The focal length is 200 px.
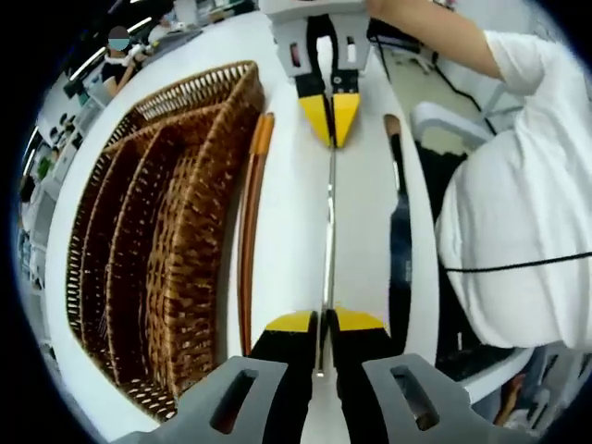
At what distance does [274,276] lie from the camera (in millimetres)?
130

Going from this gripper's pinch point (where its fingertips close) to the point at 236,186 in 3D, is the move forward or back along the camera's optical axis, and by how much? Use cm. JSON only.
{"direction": "forward", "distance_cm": 2.6}

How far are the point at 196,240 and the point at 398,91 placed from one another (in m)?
1.878

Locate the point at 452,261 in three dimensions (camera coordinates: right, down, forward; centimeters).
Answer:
(18.9, 4.6, 21.7)

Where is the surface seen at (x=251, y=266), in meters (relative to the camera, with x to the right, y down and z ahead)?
(-0.045, 0.027, 0.131)

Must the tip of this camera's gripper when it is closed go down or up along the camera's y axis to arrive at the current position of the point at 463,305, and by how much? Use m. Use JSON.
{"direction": "down", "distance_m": 0.057}

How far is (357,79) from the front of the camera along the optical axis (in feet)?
0.385

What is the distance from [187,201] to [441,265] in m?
0.294

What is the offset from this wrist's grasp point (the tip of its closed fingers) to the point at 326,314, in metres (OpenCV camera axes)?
(0.011, 0.006, -0.006)

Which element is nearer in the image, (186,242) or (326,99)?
(186,242)

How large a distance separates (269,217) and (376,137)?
0.415ft

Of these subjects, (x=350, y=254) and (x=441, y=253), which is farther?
(x=441, y=253)

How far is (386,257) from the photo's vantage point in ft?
0.438

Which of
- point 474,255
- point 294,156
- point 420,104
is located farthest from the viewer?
point 420,104

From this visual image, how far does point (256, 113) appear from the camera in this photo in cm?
17.4

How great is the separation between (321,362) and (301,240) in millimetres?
87

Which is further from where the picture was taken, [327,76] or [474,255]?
[327,76]

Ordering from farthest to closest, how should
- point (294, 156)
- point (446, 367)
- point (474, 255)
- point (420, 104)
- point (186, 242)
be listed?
1. point (420, 104)
2. point (446, 367)
3. point (474, 255)
4. point (294, 156)
5. point (186, 242)

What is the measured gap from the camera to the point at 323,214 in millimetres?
144

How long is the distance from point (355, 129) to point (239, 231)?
0.143 metres

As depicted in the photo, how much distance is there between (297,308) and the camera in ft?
0.403

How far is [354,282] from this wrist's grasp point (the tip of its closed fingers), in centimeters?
3.3

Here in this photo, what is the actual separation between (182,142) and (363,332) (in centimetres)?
22.8

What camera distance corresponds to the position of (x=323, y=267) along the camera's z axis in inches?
5.19

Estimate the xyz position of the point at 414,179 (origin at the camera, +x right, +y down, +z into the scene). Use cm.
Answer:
(8.9, -4.3, 15.5)

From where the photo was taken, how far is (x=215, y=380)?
4.5 centimetres

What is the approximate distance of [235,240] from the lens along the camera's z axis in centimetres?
13.8
